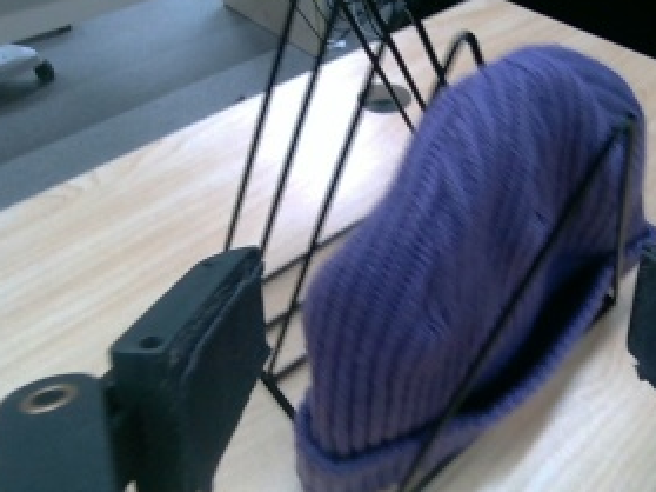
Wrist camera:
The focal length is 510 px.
<question>What's the depth to the spot at [236, 111] (centimetres)?</question>
<answer>46 cm.</answer>
<question>Find the distance between the spot at [99, 358] and the camera. Measure in centimetres.</question>
<answer>31 cm.</answer>
<question>I'd like the distance from the camera to the spot at [144, 163]. Measure in centimetres.</question>
<answer>42 cm.</answer>
<question>Please tell me the depth of the spot at [621, 102] as seen from the camera. Measure in centimetres.</question>
<answer>17 cm.</answer>
<question>What's the range from the camera to the spot at [1, 231] (centimetres)?</question>
<answer>38 cm.</answer>
